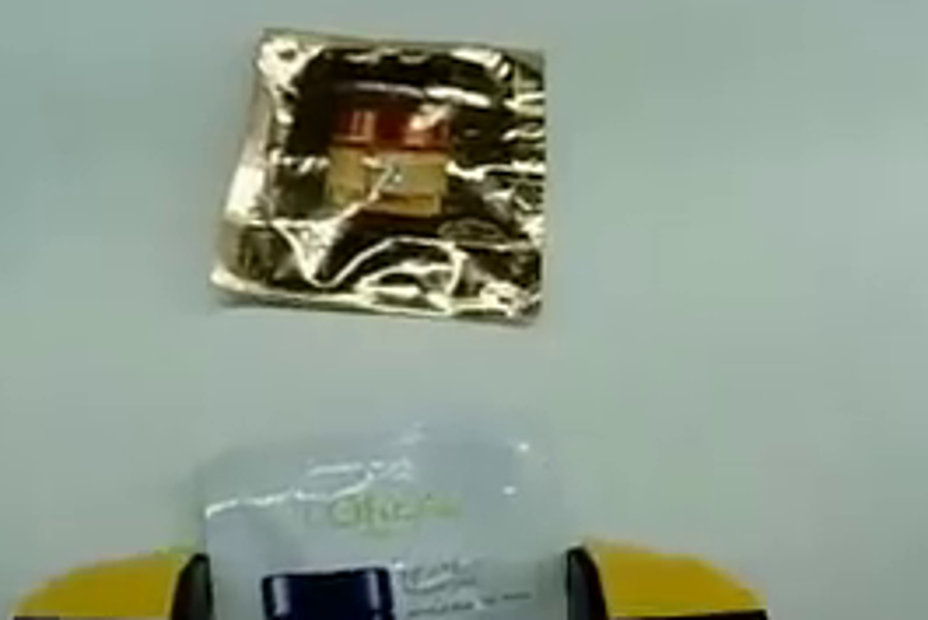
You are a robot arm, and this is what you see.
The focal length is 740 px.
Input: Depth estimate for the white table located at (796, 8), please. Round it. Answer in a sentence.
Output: Looking through the camera, the white table located at (796, 8) is about 17 cm away.
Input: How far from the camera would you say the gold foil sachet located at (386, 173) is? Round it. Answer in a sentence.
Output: The distance between the lens and the gold foil sachet located at (386, 173) is 15 cm.
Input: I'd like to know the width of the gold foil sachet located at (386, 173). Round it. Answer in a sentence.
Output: The width of the gold foil sachet located at (386, 173) is 6 cm.
